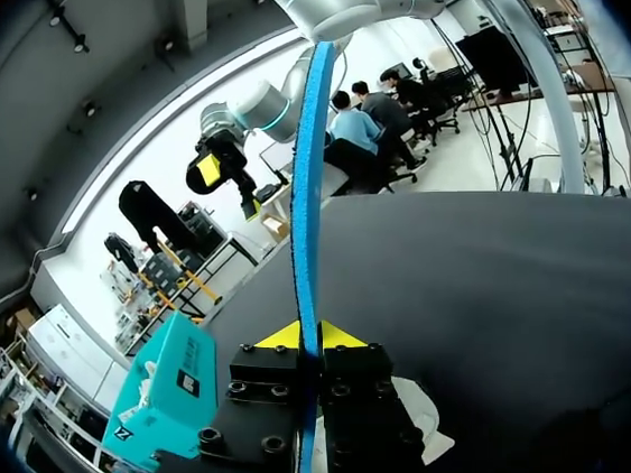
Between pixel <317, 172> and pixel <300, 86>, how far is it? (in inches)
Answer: 22 in
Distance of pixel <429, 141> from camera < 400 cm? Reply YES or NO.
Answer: YES
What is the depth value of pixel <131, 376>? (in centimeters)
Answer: 47 cm
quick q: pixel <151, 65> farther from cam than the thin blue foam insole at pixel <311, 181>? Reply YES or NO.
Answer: YES
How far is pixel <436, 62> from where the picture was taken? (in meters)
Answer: 2.74 m
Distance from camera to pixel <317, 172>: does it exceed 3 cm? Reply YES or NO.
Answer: YES
